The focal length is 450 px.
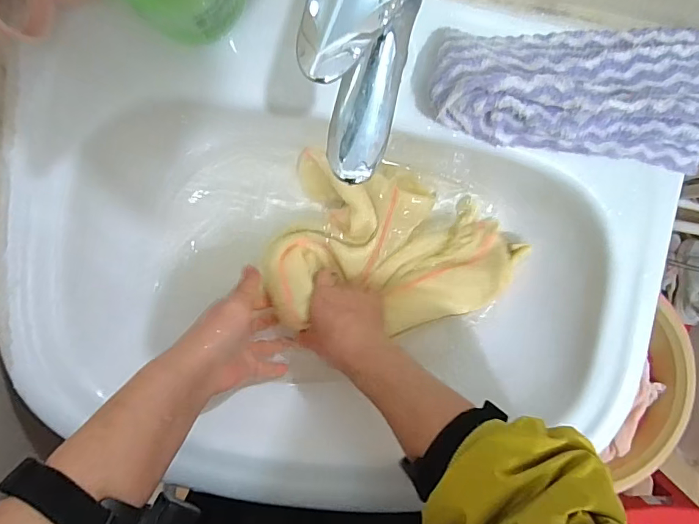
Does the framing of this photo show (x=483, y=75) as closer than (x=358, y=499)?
Yes

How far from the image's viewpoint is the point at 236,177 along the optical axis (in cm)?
48.5

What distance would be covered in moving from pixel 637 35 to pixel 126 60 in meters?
0.423

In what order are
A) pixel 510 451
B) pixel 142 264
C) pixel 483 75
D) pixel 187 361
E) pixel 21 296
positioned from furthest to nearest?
pixel 142 264 → pixel 21 296 → pixel 187 361 → pixel 483 75 → pixel 510 451

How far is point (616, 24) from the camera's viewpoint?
0.362 m

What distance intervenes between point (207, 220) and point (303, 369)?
0.608 feet

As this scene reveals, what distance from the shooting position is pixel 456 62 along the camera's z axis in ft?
1.093

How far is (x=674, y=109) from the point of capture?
1.071ft

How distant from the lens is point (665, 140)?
1.152ft

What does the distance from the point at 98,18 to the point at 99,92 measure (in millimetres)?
54

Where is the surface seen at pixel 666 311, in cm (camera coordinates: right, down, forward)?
(54.3, 8.6, 72.7)

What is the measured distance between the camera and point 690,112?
0.326 metres

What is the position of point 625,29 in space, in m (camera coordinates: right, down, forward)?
(0.234, -0.196, 0.362)

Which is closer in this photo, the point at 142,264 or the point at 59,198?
the point at 59,198

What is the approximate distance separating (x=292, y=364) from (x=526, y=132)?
322 millimetres

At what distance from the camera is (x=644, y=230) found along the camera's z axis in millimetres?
383

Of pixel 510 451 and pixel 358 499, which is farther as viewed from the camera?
pixel 358 499

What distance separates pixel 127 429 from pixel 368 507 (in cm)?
22.8

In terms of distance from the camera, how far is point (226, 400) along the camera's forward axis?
44.5 cm

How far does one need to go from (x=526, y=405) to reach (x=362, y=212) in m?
0.260

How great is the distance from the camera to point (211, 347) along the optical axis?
1.188 ft

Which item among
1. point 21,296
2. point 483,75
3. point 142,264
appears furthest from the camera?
point 142,264

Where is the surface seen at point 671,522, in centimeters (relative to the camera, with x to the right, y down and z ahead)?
(70.5, 57.1, 92.8)
